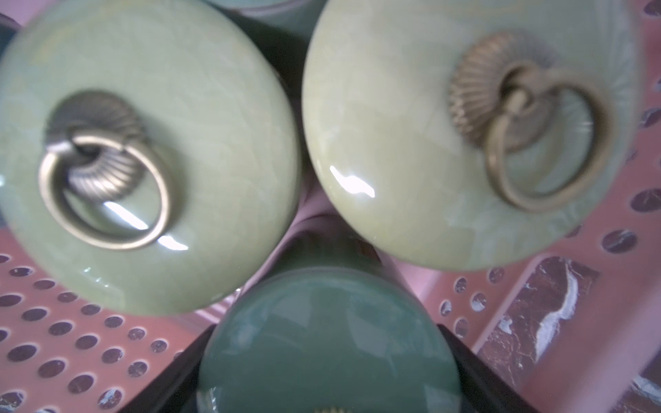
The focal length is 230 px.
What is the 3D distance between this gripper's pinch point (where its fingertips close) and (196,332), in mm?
111

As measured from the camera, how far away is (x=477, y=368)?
69 millimetres

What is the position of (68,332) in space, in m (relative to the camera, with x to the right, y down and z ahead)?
(-0.135, 0.064, 0.122)

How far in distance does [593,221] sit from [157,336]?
0.223m

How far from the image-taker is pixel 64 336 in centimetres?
12.0

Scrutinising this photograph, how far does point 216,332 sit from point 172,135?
2.03 inches

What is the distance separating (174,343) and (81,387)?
0.042 m

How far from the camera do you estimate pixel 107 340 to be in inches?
5.03

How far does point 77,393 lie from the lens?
0.345 feet

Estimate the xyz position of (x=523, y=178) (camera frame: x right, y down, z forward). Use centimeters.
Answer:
(4.1, -0.5, 4.7)

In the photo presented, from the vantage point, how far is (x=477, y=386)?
0.065 m

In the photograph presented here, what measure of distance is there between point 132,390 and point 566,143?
18.7 cm

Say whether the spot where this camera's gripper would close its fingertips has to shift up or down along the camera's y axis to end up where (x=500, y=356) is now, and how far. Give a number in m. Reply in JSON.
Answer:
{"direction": "down", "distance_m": 0.048}

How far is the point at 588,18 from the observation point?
1.72 inches

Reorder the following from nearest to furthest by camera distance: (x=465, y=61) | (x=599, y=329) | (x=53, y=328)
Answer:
(x=465, y=61) < (x=599, y=329) < (x=53, y=328)

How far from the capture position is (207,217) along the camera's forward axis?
0.053m

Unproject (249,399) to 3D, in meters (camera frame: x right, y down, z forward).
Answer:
(-0.019, 0.048, 0.061)

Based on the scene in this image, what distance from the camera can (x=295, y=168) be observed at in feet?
0.196

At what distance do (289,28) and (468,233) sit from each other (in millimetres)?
70

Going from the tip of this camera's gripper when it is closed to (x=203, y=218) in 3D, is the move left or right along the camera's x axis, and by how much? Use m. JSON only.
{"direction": "left", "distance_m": 0.028}

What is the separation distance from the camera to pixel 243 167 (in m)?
0.054

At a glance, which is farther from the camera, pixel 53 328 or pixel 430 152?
pixel 53 328

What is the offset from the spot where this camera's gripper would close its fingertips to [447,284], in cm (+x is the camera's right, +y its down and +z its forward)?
(7.3, -0.5, 4.4)

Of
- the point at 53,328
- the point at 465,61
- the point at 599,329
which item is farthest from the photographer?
the point at 53,328

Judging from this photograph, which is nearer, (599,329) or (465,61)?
(465,61)

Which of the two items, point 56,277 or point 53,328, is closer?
point 56,277

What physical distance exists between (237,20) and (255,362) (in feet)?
0.275
